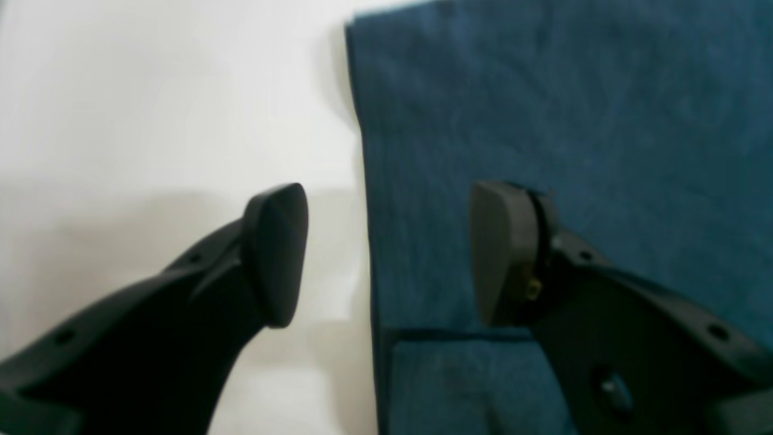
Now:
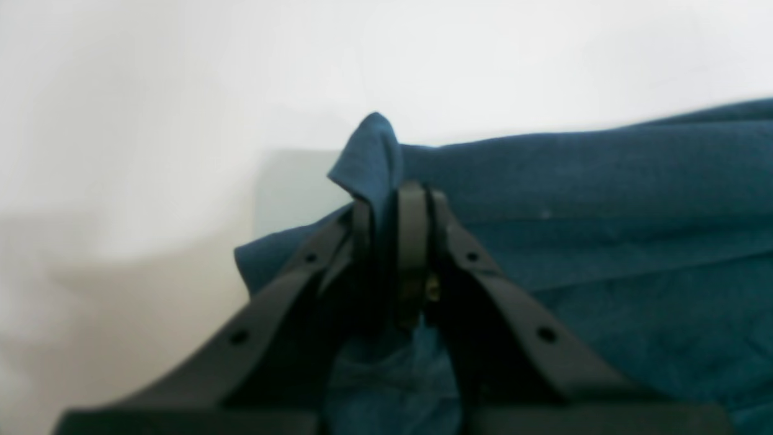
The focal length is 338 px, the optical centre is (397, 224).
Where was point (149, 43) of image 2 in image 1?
[234, 107]
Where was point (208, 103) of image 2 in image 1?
[279, 162]
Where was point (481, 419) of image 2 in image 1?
on the gripper
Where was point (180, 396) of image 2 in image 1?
on the gripper
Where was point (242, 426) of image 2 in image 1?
on the gripper
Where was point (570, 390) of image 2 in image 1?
on the gripper
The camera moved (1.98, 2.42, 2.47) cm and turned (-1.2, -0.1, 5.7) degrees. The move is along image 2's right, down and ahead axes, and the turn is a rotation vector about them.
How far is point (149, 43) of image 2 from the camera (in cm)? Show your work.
In image 1: (234, 107)
Lens distortion: small
Without the rotation = (234, 107) rotated by (1.2, 0.1, -5.7) degrees = (222, 116)
Disparity in x = 222 - 149 = 73 px
Pixels from centre = 222 - 397 = -175 px
Depth = (focal length × move right - pixels from centre × move ahead) / disparity = (338 × 1.98 - (-175) × 2.47) / 73 = (669.24 - (-432.25)) / 73 = 1101.49 / 73 = 15.1 cm
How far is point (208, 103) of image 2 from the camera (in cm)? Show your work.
In image 1: (279, 162)
Lens distortion: small
Without the rotation = (279, 162) rotated by (1.2, 0.1, -5.7) degrees = (273, 167)
Disparity in x = 273 - 208 = 65 px
Pixels from centre = 273 - 397 = -124 px
Depth = (focal length × move right - pixels from centre × move ahead) / disparity = (338 × 1.98 - (-124) × 2.47) / 65 = (669.24 - (-306.28)) / 65 = 975.52 / 65 = 15.0 cm
